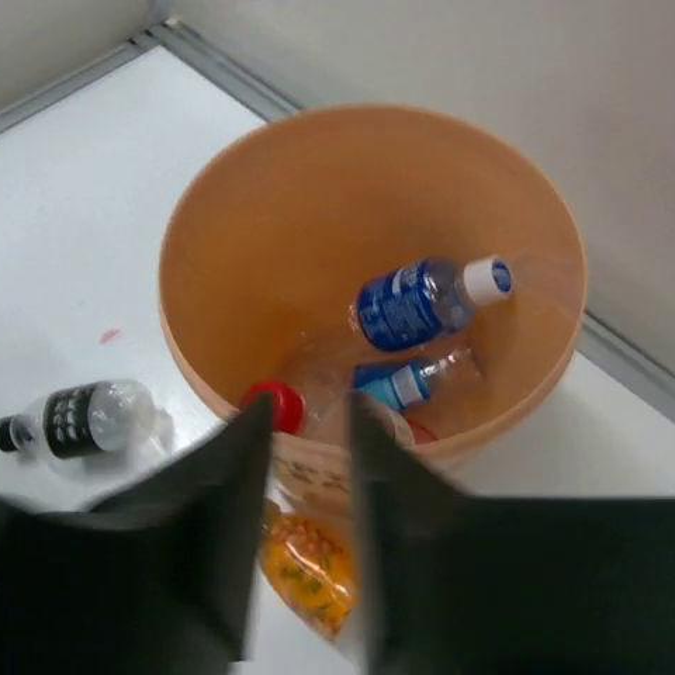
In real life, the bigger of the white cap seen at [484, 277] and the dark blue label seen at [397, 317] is the dark blue label.
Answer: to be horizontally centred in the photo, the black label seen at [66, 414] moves right.
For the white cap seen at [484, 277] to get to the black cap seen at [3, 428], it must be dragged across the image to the left.
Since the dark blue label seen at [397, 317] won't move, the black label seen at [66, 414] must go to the right in the image to meet it.
